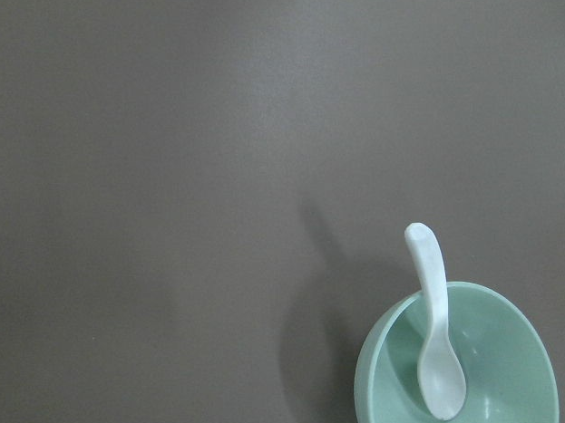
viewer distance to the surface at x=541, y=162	15.3 inches
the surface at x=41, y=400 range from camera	8.8 inches
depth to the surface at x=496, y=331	11.1 inches
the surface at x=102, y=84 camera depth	11.0 inches
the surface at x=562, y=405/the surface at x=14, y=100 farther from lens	the surface at x=562, y=405
